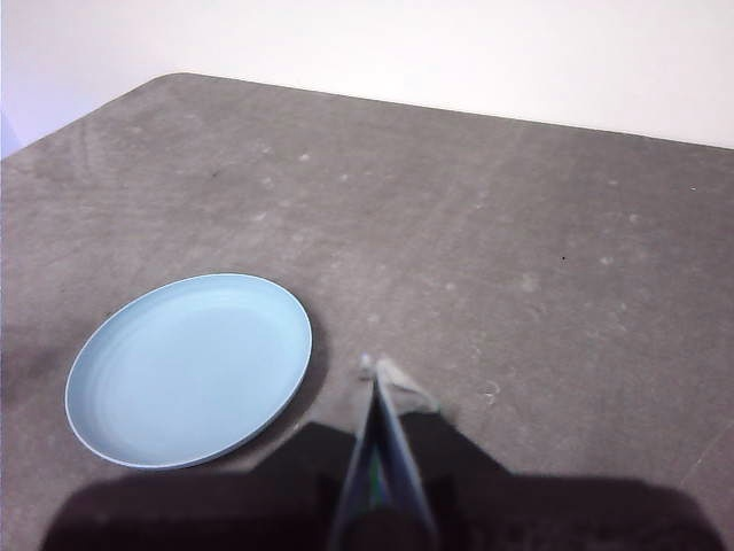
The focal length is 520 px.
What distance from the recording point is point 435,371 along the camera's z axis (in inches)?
17.23

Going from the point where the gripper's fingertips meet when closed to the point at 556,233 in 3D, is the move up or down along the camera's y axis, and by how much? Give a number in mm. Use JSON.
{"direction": "up", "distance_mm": 70}

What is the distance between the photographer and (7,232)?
0.634 metres

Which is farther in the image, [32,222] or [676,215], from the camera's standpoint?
[32,222]

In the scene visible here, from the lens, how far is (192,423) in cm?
40.8

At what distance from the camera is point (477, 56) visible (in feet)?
2.431

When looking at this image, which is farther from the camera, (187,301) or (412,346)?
(187,301)

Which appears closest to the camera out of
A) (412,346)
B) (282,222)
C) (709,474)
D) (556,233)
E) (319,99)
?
(709,474)

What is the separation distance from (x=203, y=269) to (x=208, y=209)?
0.116 m

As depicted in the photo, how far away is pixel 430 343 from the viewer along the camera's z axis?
1.508 feet

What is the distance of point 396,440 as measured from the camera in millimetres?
92

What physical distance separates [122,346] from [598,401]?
40.6cm

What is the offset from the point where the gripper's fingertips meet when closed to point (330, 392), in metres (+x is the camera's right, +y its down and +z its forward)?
(-0.037, 0.072, 0.296)

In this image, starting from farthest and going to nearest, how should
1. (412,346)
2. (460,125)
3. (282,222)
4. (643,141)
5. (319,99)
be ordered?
(319,99)
(460,125)
(643,141)
(282,222)
(412,346)

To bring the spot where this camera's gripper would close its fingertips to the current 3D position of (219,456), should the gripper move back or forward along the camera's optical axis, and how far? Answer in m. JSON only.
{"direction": "forward", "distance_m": 0.239}

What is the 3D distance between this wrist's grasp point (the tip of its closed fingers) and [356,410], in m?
0.033

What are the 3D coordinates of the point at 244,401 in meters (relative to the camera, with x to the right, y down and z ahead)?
(-0.106, 0.103, 0.421)

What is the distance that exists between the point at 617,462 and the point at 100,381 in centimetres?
41.0

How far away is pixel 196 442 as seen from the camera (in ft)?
1.290

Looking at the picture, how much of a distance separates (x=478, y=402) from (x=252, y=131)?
0.568m

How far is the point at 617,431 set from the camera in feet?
1.262

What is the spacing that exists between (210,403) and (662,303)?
406 mm

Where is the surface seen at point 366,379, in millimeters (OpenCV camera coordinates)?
(-2, 24, 117)

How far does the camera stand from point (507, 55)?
72.2 centimetres

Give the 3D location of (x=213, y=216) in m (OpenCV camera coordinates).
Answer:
(-0.198, -0.070, 0.631)

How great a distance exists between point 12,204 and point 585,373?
0.720m
